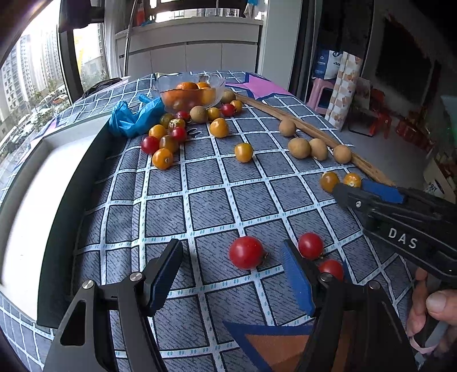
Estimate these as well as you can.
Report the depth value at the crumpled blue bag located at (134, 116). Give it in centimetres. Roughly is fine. 21 centimetres
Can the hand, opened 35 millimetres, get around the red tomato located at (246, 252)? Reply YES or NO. YES
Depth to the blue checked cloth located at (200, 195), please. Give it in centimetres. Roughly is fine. 16 centimetres
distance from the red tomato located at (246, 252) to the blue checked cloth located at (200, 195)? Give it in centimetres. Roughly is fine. 7 centimetres
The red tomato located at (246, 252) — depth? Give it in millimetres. 107 millimetres
